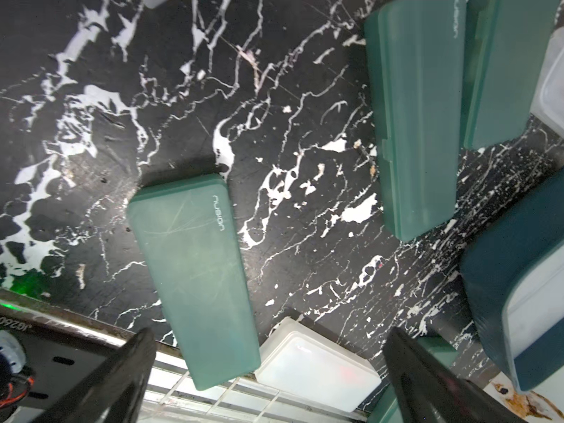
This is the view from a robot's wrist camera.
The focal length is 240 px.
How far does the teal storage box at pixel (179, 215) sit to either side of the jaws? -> 6.3 cm left
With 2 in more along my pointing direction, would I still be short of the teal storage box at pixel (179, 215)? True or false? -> true
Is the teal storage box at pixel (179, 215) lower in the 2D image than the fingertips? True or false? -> false
